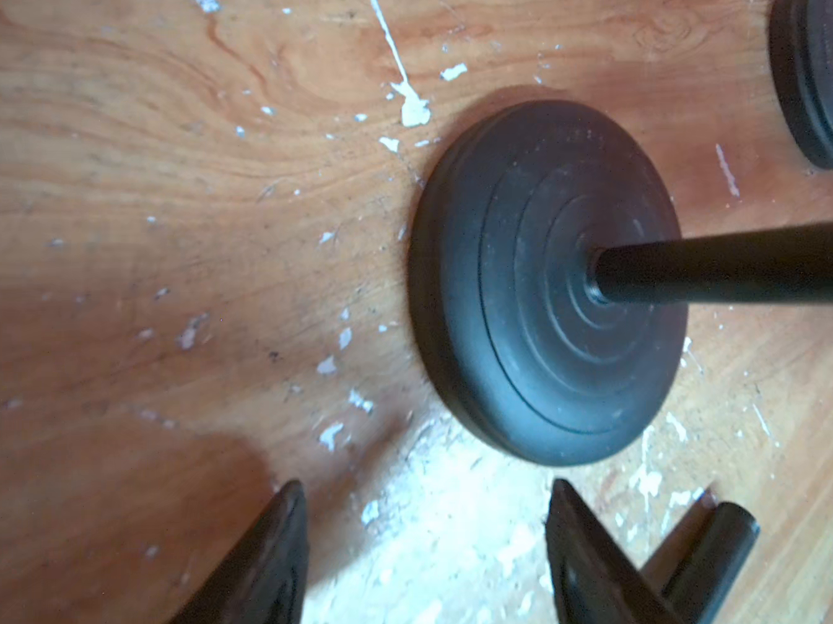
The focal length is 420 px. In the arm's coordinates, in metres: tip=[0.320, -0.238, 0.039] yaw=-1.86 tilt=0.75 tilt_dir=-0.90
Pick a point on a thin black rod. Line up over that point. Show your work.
Thin black rod: at (802, 265)
Where the gripper would land: (387, 470)
Gap right in the image ≈ 0.052 m
Gap up in the image ≈ 0.047 m
Image right, in the arm's axes = (cos(yaw), sin(yaw)) = (cos(-1.86), sin(-1.86)) = (-0.285, -0.958)
Image up, in the arm's axes = (-sin(yaw), cos(yaw)) = (0.958, -0.285)
Move = gap right × image right + gap up × image up = 0.052 × (-0.285, -0.958) + 0.047 × (0.958, -0.285) = (0.030, -0.063) m
New position = tip + move = (0.320, -0.238) + (0.030, -0.063) = (0.350, -0.301) m
Length of the move = √(0.030² + (-0.063)²) = 0.070 m
Lined up already (within 0.02 m)? 0.070 ≥ 0.02, so no
